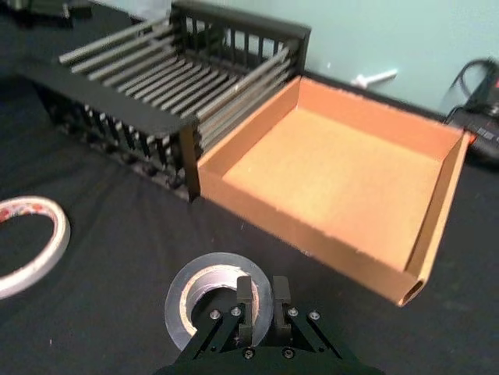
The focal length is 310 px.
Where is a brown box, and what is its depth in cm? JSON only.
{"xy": [348, 176], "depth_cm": 32.2}
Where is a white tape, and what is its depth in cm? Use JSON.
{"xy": [23, 277], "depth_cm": 23.1}
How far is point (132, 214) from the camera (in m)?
0.284
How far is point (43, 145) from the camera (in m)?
0.350
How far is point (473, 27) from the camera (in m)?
0.347
